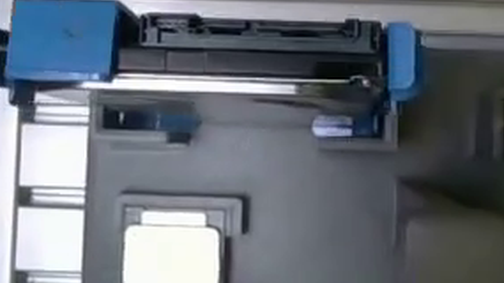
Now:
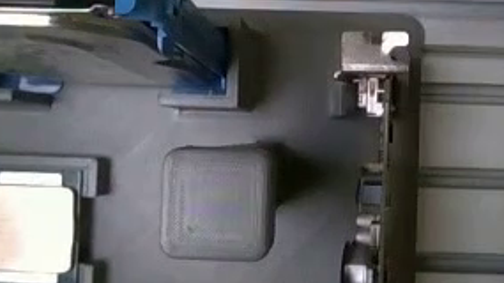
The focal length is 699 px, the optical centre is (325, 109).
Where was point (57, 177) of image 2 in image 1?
[201, 217]
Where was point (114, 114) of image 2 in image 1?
[253, 152]
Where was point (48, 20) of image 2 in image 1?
[301, 89]
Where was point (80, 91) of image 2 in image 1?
[219, 130]
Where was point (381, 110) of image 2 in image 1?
out of view
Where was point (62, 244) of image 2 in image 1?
out of view
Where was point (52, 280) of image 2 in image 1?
out of view
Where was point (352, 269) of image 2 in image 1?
out of view
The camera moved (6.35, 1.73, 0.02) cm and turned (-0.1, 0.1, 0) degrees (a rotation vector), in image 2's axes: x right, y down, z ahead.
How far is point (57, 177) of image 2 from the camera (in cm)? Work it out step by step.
Same point in image 1: (201, 217)
Lens distortion: small
Without the rotation = (201, 217) rotated by (0.1, -0.1, 0) degrees = (200, 216)
Disparity in x = 200 - 57 = 143 px
Pixels from centre = 200 - 325 = -125 px
Depth = (focal length · move right - pixels from centre · move ahead) / disparity = (699 · 6.35 - (-125) · 0.02) / 143 = (4438.65 - (-2.5)) / 143 = 4441.15 / 143 = 31.1 cm
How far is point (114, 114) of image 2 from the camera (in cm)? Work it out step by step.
Same point in image 1: (253, 152)
Lens distortion: small
Without the rotation = (253, 152) rotated by (0.1, -0.1, 0) degrees = (252, 151)
Disparity in x = 252 - 114 = 138 px
Pixels from centre = 252 - 325 = -73 px
Depth = (focal length · move right - pixels from centre · move ahead) / disparity = (699 · 6.35 - (-73) · 0.02) / 138 = (4438.65 - (-1.46)) / 138 = 4440.11 / 138 = 32.2 cm
